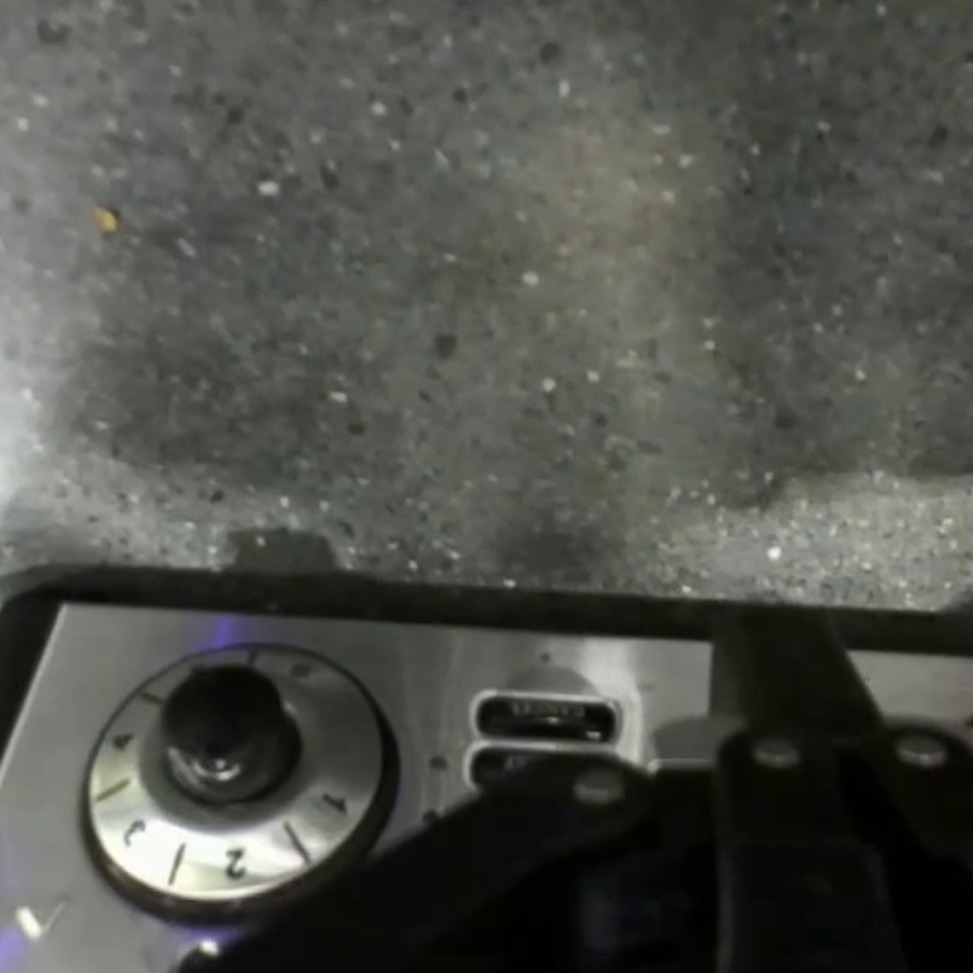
estimated width of the black knob: 2.0 centimeters
depth of the black knob: 19.2 centimeters
